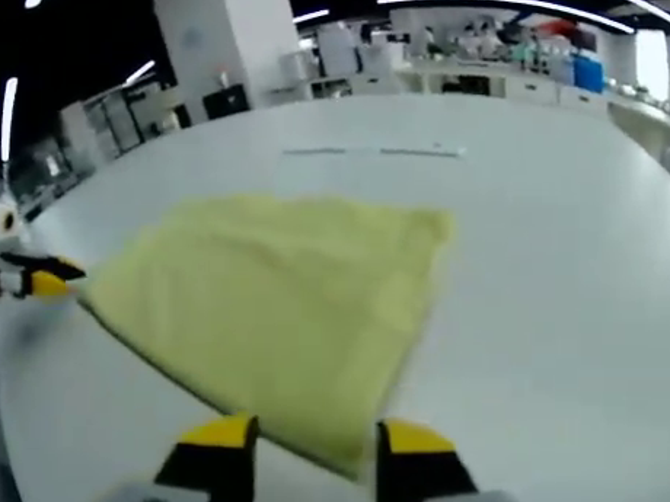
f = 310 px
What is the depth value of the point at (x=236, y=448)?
76 millimetres.
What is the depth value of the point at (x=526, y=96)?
1634 millimetres.
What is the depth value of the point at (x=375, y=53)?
1967 millimetres.
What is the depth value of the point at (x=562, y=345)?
132 millimetres.
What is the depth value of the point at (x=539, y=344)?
138 millimetres.
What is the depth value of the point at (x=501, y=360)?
136 millimetres.
